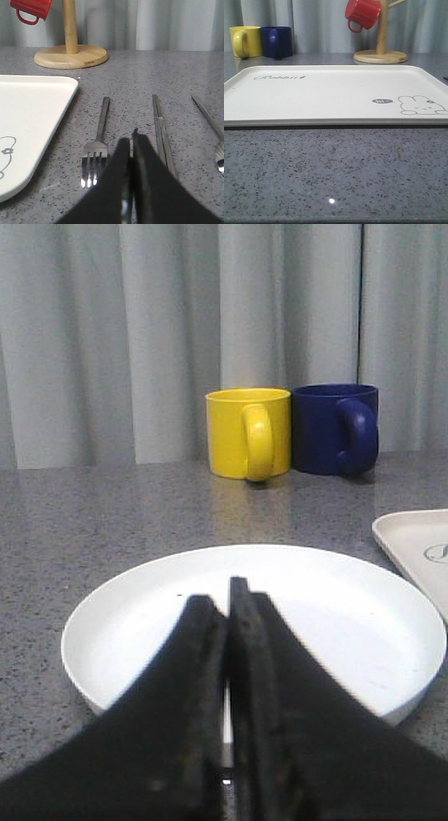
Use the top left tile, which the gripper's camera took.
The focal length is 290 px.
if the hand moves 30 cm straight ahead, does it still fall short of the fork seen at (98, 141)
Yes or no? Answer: no
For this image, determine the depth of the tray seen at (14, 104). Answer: 39.4 cm
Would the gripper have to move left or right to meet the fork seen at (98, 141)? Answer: left
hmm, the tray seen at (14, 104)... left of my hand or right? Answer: left
